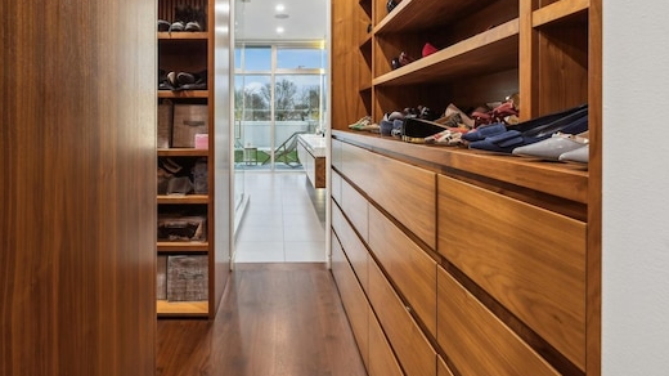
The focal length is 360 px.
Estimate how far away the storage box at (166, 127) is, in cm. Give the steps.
Edge pixels: (165, 99), (164, 148)
Actual span ≈ 30.1 cm
Apparent span = sqrt((165 - 164)^2 + (148 - 99)^2) = 49 px
Distance = focal length * actual span / apparent span = 360 * 30.1 / 49 = 221.1 cm
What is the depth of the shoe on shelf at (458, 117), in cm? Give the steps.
Edge pixels: (446, 107), (473, 127)
Actual span ≈ 14.1 cm
Apparent span = sqrt((473 - 446)^2 + (127 - 107)^2) = 34 px
Distance = focal length * actual span / apparent span = 360 * 14.1 / 34 = 149.3 cm
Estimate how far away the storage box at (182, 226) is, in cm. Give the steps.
Edge pixels: (157, 228), (206, 228)
Actual span ≈ 29.2 cm
Apparent span = 206 - 157 = 49 px
Distance = focal length * actual span / apparent span = 360 * 29.2 / 49 = 214.5 cm
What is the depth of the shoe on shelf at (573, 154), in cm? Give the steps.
Edge pixels: (559, 156), (589, 156)
Actual span ≈ 4.5 cm
Apparent span = 589 - 559 = 30 px
Distance = focal length * actual span / apparent span = 360 * 4.5 / 30 = 54.0 cm
